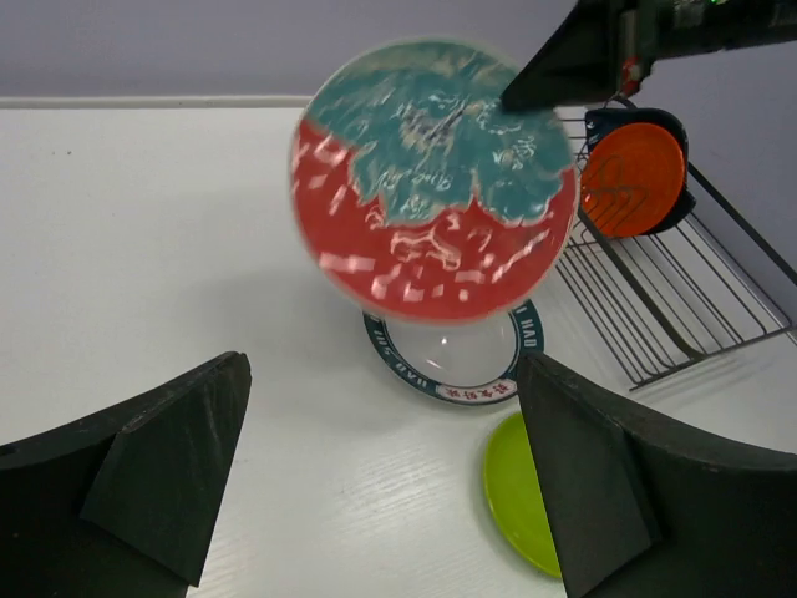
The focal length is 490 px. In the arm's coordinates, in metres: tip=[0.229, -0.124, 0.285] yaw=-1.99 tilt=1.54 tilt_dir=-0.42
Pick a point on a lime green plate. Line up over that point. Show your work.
Lime green plate: pixel (513, 492)
Where the gripper would land: (299, 544)
Error right in the picture ~ 0.181 m
Error up in the picture ~ 0.051 m
Picture right, in the arm's axes = (cos(yaw), sin(yaw)) = (cos(-1.99), sin(-1.99)) = (-0.407, -0.913)
Picture up, in the arm's axes = (-sin(yaw), cos(yaw)) = (0.913, -0.407)
Move = error right * picture right + error up * picture up = 0.181 * (-0.407, -0.913) + 0.051 * (0.913, -0.407) = (-0.027, -0.186) m
New position = tip + move = (0.229, -0.124) + (-0.027, -0.186) = (0.202, -0.310) m
Length of the move = sqrt((-0.027)**2 + (-0.186)**2) = 0.188 m
Already lined up (within 0.02 m)? 0.188 >= 0.02, so no
